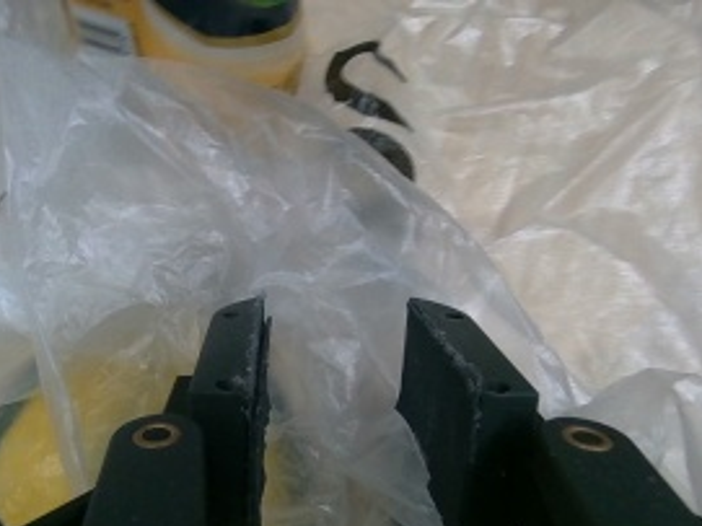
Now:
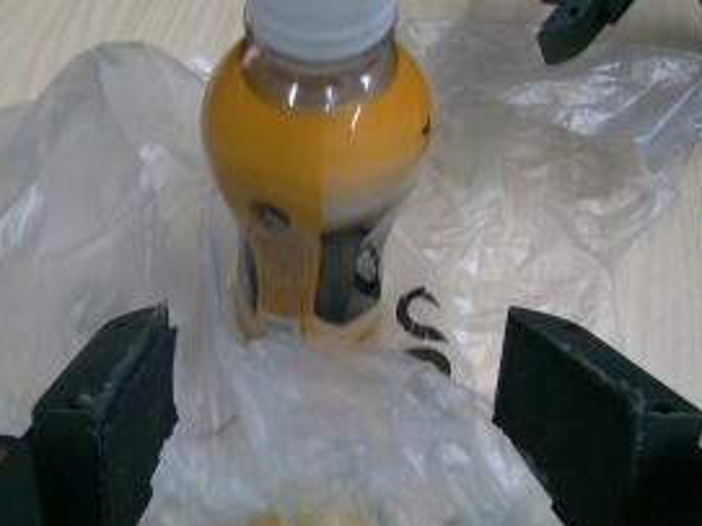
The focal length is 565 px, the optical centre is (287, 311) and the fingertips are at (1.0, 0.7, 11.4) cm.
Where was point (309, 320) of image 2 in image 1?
[143, 15]
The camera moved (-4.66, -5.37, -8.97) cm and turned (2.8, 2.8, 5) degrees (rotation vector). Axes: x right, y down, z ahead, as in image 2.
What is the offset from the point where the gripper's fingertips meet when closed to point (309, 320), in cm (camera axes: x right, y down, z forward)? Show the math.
Match in image 1: (143, 15)
Lens distortion: small
With the camera's turn undone = (143, 15) rotated by (-2.8, -2.8, -5) degrees = (93, 60)
Parallax in y = 60 - 320 = -260 px
Pixels from centre = 60 - 311 = -251 px
Depth = (focal length × move down - pixels from centre × move ahead) / parallax = (565 × (-5.37) - (-251) × (-8.97)) / (-260) = (-3034.05 - 2251.47) / (-260) = -5285.52 / (-260) = 20.3 cm
Right of the camera = (x - centre x) × depth / focal length = (309 - 287) × 20.3 / 565 = 0.8 cm
Down from the camera = (y - centre y) × depth / focal length = (320 - 311) × 20.3 / 565 = 0.3 cm
Offset = (right, down, depth) - fingertips = (0.8, 0.3, 20.3) - (1.0, 0.7, 11.4) = (-0.2, -0.4, 8.9) cm
Would the fingertips close on that exact spot? no
